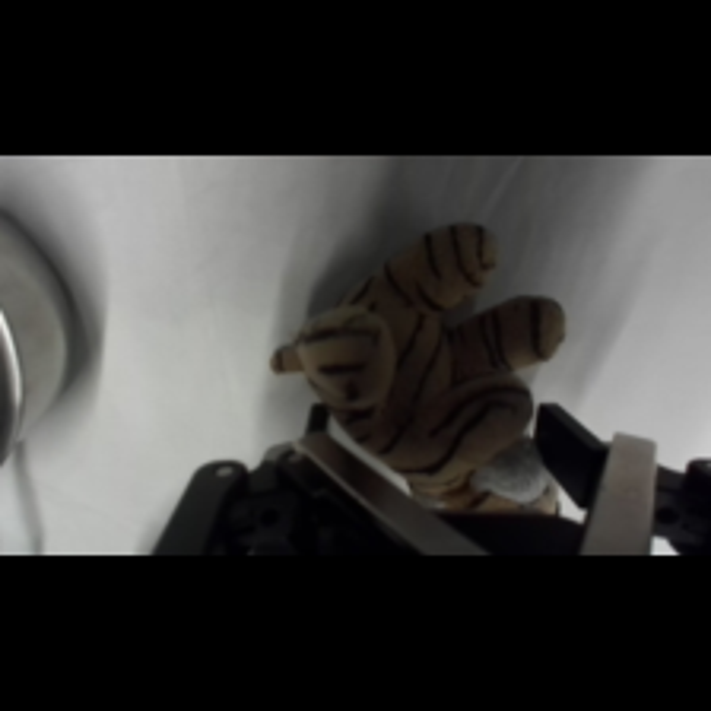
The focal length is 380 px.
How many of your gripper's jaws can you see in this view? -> Two jaws
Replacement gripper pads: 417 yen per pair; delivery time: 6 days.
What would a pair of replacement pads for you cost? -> 417 yen
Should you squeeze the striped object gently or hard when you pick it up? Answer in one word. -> Gently
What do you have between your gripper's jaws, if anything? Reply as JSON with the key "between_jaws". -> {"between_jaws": "plush tiger"}
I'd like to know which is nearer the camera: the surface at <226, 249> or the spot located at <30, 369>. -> That would be the spot located at <30, 369>.
